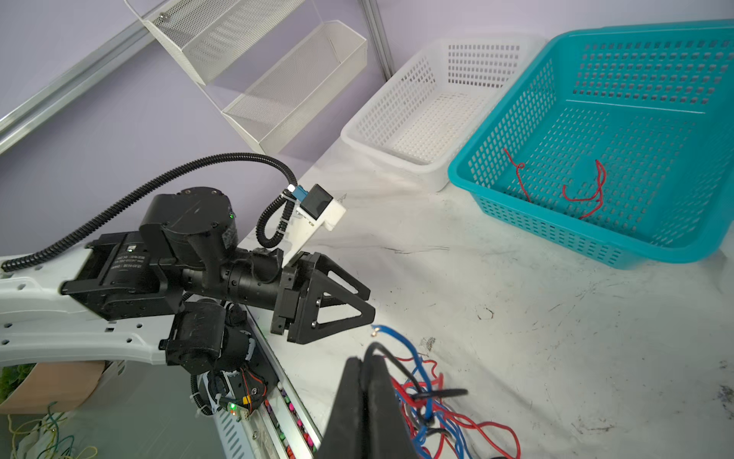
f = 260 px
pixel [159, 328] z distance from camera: 14.0 inches.
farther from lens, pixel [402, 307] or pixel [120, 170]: Pixel [120, 170].
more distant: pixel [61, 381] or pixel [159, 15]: Pixel [61, 381].
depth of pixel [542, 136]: 18.5 inches.
